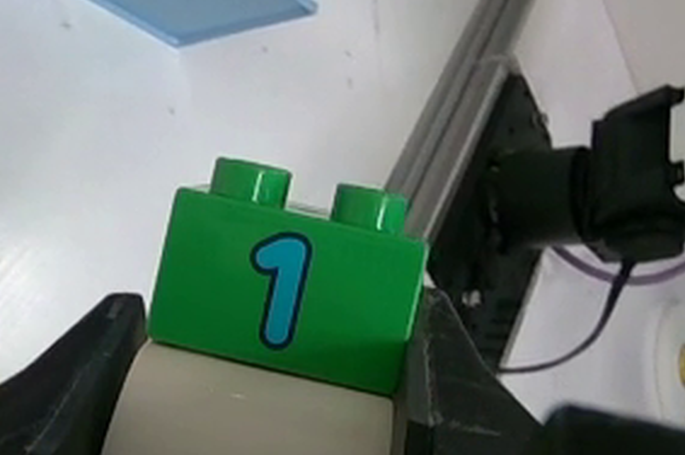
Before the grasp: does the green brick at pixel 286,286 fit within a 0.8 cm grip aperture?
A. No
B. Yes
A
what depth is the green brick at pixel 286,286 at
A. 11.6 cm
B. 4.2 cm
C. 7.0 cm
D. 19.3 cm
A
